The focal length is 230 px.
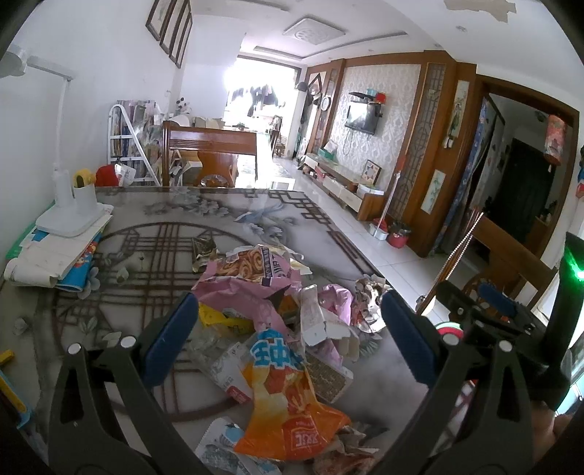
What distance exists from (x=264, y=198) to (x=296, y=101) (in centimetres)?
490.7

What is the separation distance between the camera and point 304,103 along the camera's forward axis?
4.70 m

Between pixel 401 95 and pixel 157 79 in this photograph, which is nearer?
pixel 157 79

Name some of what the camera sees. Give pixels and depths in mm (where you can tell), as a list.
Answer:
- white desk lamp (69, 205)
- orange snack bag (288, 406): 128 mm
- patterned table (153, 249): 382 mm
- pink bag (252, 289): 228 mm
- white torn carton (318, 322): 173 mm

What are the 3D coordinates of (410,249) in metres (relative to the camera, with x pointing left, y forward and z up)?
(-1.387, 2.330, -0.238)

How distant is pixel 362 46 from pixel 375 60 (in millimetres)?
310

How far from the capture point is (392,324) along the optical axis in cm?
9.6

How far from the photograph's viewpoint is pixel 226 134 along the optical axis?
690mm

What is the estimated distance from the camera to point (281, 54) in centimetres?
374.5

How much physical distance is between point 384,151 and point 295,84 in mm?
3346

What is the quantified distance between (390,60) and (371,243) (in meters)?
2.66

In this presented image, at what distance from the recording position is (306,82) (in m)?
4.60

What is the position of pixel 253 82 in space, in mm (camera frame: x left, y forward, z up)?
(850, 4296, 3345)

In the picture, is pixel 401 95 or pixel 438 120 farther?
pixel 401 95

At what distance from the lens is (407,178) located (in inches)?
91.91

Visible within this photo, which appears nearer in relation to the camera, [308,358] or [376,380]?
[308,358]

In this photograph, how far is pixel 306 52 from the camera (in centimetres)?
347.8

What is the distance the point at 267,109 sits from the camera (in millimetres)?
4782
